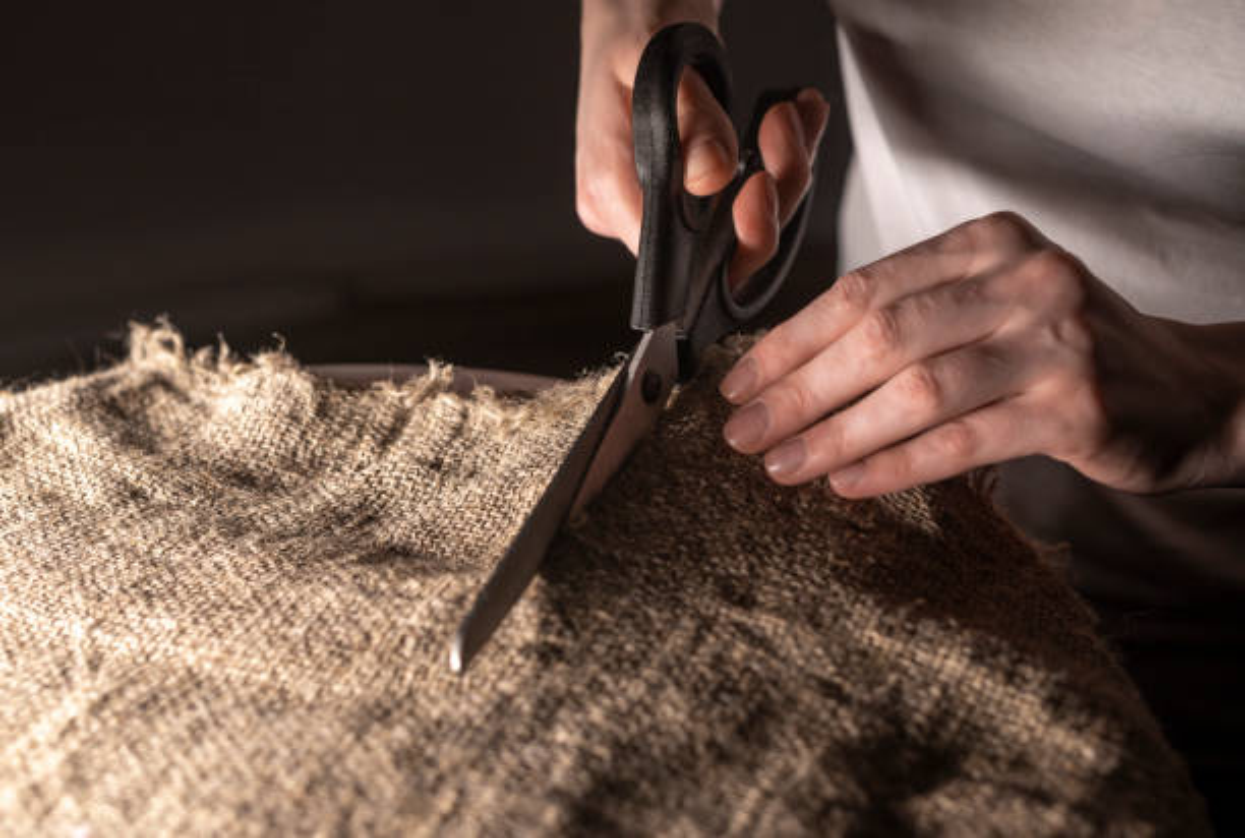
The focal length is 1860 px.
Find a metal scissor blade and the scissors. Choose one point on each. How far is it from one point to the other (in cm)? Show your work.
Metal scissor blade: pixel (576, 483), depth ≈ 53.6 cm
Scissors: pixel (658, 310), depth ≈ 57.1 cm
Offset in the image plane ≈ 5.7 cm
Depth offset = 57.1 - 53.6 = 3.5 cm
Distance = sqrt(offset in the image plane^2 + depth offset^2) = sqrt(5.7^2 + 3.5^2) = 6.7 cm
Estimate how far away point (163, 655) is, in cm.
52.7
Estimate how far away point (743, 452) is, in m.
0.58
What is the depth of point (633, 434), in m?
0.57
